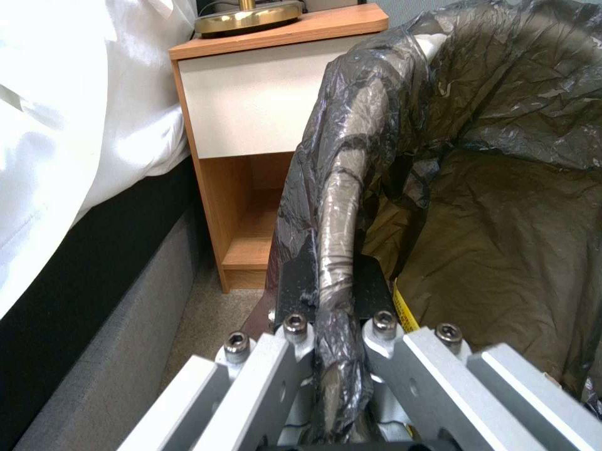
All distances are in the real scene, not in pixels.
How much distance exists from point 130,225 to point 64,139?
222 mm

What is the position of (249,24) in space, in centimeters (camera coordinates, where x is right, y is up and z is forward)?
(-9.5, 29.2, 57.5)

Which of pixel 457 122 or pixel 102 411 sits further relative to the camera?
pixel 102 411

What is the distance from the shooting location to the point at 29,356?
344 millimetres

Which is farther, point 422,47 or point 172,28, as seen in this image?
point 172,28

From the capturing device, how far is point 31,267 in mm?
280

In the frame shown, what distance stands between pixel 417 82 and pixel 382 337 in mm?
98

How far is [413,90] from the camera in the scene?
0.146 meters

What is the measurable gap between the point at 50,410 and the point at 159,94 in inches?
16.24

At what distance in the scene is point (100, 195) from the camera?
419 millimetres

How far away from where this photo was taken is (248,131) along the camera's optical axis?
1.964 ft

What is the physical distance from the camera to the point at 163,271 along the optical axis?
2.056 ft

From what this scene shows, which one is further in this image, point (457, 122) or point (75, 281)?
point (75, 281)

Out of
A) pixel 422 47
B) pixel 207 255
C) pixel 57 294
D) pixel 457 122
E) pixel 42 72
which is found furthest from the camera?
pixel 207 255

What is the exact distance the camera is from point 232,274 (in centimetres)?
75.8

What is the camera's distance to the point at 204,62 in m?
0.559

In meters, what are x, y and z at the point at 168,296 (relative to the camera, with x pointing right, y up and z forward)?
(-0.277, -0.107, 0.646)

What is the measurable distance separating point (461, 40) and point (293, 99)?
434mm

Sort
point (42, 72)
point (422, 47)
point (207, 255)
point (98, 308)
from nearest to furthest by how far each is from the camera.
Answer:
point (422, 47) < point (42, 72) < point (98, 308) < point (207, 255)

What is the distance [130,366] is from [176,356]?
154 millimetres

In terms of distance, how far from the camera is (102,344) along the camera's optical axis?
1.471 feet

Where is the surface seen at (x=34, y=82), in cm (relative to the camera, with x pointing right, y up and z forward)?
(-24.0, 10.0, 27.4)

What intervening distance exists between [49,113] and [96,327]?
0.840ft
